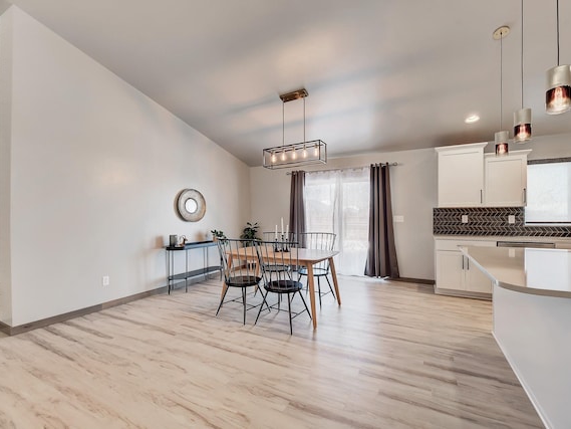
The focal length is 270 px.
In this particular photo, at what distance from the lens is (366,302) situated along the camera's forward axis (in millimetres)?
3536

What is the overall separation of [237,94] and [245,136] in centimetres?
123

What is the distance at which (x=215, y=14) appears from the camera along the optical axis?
2480 millimetres

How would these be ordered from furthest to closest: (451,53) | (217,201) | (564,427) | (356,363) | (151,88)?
1. (217,201)
2. (151,88)
3. (451,53)
4. (356,363)
5. (564,427)

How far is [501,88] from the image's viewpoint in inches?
116

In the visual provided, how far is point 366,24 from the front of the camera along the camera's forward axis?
7.81 ft

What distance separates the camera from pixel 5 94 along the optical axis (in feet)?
9.30

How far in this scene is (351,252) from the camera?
16.6 feet

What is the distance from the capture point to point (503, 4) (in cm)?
208

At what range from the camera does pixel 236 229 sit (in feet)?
19.3

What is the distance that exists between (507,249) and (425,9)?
219 centimetres

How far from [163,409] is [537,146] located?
17.5 ft

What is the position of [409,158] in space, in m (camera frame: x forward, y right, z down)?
(4.56, 2.17, -0.98)

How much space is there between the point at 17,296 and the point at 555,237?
254 inches

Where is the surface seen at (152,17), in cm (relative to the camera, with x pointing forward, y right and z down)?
(263, -128, -190)

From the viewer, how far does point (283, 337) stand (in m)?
2.64

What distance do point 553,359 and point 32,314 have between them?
4.38m

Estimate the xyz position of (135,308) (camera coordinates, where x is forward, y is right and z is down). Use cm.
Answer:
(350, -191, 121)

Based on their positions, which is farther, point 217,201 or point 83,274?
point 217,201

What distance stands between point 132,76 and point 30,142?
4.69ft

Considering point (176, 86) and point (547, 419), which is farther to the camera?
point (176, 86)

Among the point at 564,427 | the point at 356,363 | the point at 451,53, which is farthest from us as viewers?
the point at 451,53

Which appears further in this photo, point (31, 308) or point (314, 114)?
point (314, 114)
